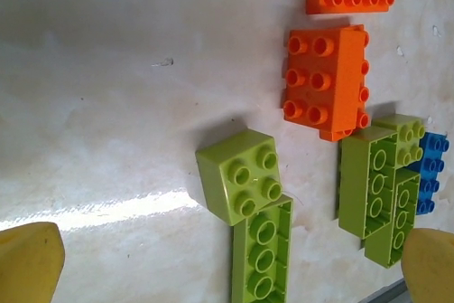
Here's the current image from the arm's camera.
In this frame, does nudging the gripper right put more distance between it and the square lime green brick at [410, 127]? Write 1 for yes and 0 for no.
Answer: 0
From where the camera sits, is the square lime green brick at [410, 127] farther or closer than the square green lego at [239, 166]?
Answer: farther
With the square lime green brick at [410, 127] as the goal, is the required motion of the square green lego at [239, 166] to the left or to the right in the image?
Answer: right
